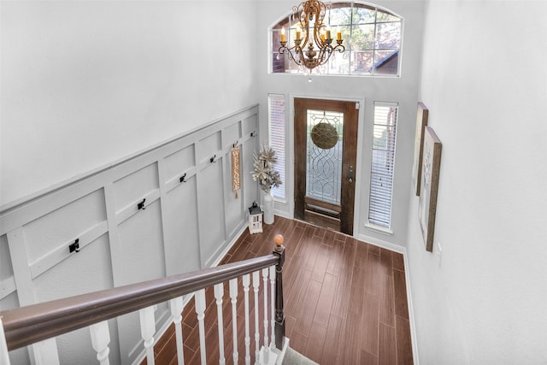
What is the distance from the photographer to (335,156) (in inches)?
209

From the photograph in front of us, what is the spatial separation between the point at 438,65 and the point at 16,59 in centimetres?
295

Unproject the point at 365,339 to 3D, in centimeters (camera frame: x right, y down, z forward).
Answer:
(94, 161, 360)

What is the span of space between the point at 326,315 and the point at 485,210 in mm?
2779

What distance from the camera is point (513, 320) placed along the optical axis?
3.82ft

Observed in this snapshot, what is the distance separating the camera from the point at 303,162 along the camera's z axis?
5598 mm

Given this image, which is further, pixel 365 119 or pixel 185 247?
pixel 365 119

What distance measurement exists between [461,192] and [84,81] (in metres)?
2.59

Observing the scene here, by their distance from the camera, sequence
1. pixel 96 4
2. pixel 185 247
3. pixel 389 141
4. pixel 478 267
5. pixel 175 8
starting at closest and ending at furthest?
pixel 478 267 < pixel 96 4 < pixel 175 8 < pixel 185 247 < pixel 389 141

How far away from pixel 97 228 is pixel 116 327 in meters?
0.99

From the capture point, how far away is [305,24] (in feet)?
9.95

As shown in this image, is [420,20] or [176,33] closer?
[176,33]

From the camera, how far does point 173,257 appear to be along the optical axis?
151 inches

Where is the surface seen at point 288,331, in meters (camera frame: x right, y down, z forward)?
(0.16, 1.56, 3.70)

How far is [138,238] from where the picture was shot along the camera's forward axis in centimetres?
328

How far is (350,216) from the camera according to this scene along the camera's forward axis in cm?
540

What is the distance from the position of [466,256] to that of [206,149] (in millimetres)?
3194

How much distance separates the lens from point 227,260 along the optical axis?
494 cm

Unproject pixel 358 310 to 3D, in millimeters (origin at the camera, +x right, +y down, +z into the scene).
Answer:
(969, 1460, 4000)

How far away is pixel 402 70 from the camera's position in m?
4.47

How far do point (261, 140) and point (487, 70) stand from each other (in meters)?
4.37

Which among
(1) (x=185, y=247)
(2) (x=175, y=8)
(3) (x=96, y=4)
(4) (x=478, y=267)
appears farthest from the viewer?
(1) (x=185, y=247)

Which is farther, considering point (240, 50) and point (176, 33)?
point (240, 50)
